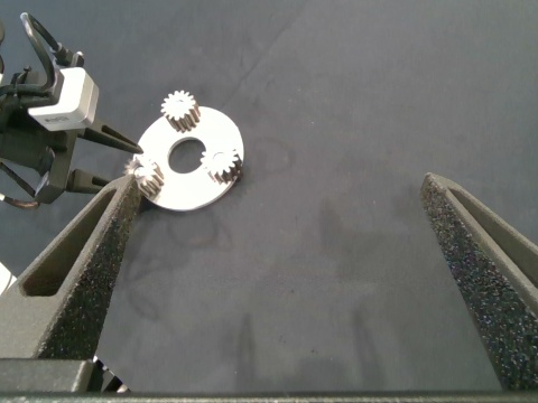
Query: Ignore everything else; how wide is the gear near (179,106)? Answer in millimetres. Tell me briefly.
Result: The gear near (179,106) has a width of 39 mm.
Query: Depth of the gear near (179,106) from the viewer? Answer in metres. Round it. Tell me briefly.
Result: The range from the camera to the gear near (179,106) is 0.43 m.
